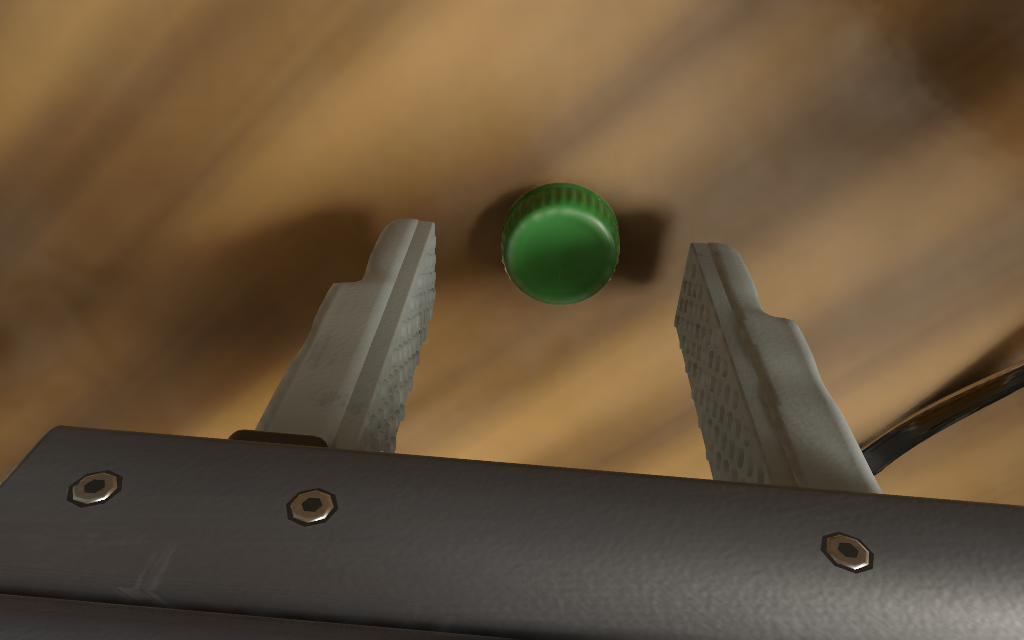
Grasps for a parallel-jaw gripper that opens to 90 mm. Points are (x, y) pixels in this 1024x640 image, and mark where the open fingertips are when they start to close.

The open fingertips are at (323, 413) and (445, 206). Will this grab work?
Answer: No

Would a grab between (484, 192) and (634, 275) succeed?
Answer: Yes

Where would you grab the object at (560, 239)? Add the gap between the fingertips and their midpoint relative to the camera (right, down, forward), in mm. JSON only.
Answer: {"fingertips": [[455, 238], [668, 236]], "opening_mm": 49, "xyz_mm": [11, -19, 173]}

